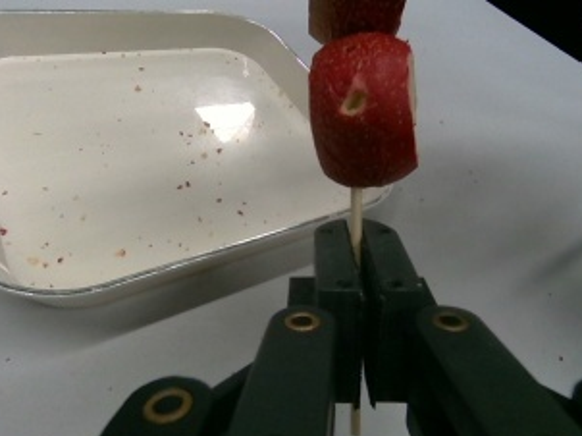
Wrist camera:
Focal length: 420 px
What horizontal direction, left or right, takes the red fruit slice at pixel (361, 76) to the white tray at pixel (126, 149) in this picture? Answer: left
Compared with the red fruit slice, is the white tray at pixel (126, 149) closer to the camera or farther from it? Answer: farther
Given a maximum jaw aperture of 0.83 cm, is the red fruit slice narrow enough to be grasped between the jaws? Answer: no
